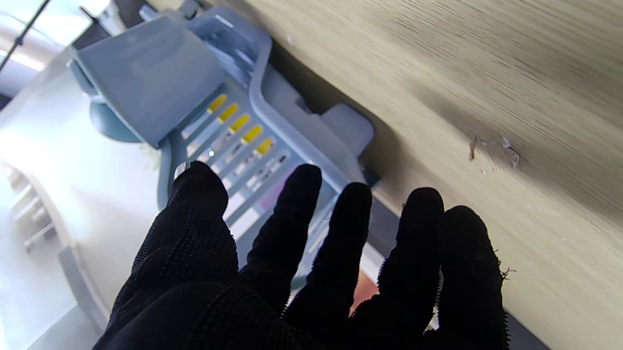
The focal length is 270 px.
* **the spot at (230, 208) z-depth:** 9.3 in
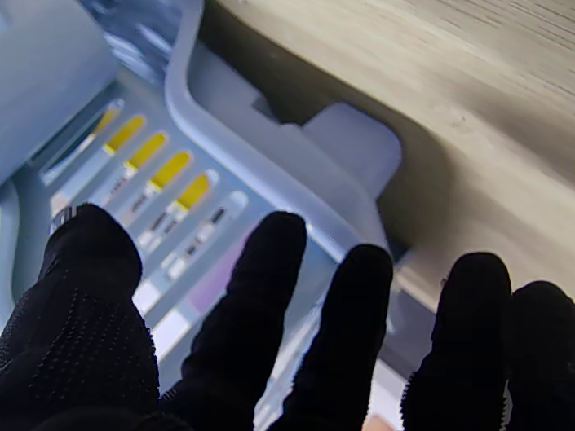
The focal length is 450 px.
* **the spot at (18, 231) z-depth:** 8.8 in
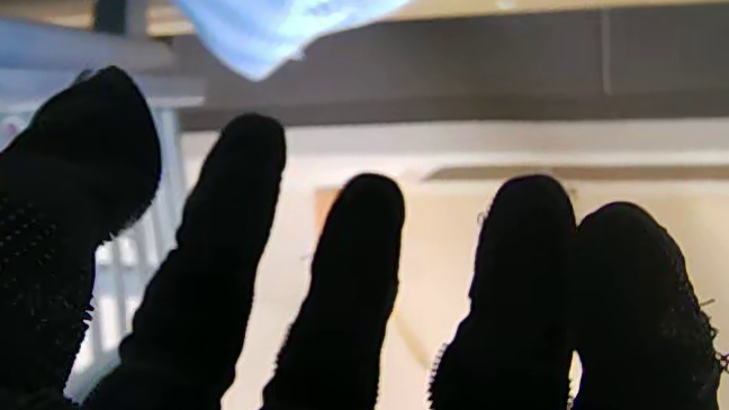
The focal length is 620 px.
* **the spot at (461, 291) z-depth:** 21.1 in
